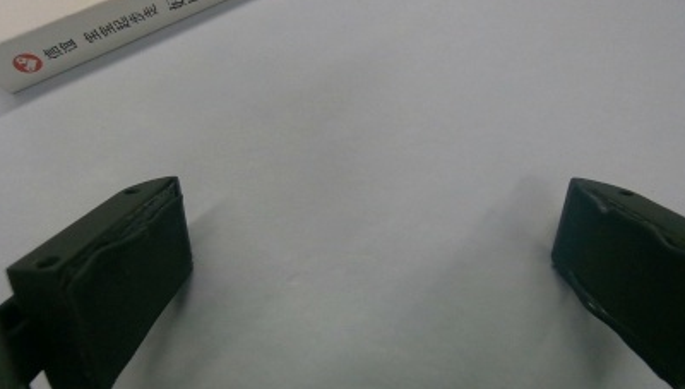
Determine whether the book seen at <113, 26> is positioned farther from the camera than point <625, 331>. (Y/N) Y.
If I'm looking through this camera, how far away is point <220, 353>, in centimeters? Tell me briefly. About 8.3 centimeters.
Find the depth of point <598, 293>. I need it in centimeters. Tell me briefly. It's about 7.4 centimeters away.
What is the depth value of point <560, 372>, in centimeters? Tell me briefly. I'd estimate 8.1 centimeters.
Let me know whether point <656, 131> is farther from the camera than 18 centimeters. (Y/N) N.
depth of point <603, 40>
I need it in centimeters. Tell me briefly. It's about 12.2 centimeters away.
